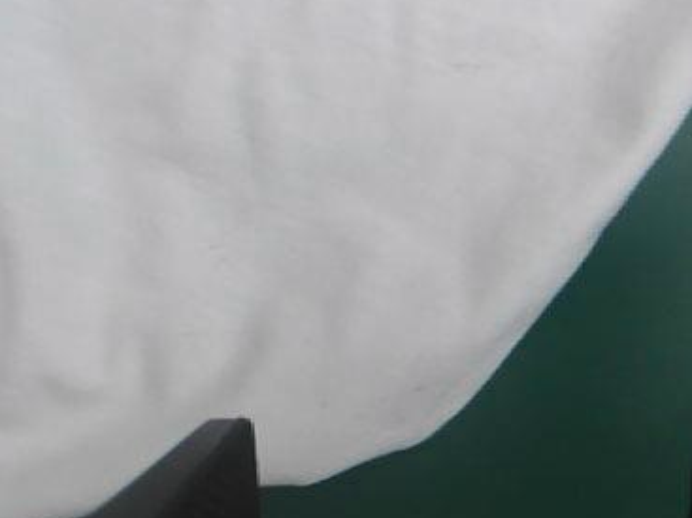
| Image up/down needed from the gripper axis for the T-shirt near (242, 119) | up |
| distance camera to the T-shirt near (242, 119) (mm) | 195 |
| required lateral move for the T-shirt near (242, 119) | left |
